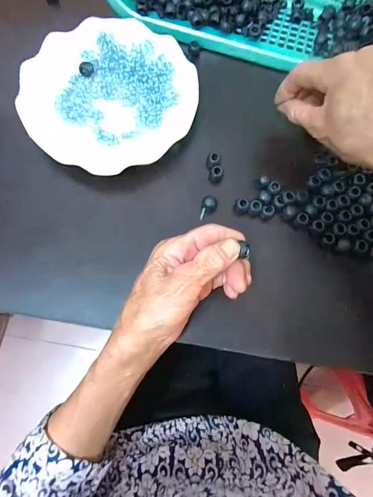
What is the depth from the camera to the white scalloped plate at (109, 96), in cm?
33.1
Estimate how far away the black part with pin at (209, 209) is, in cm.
31.5
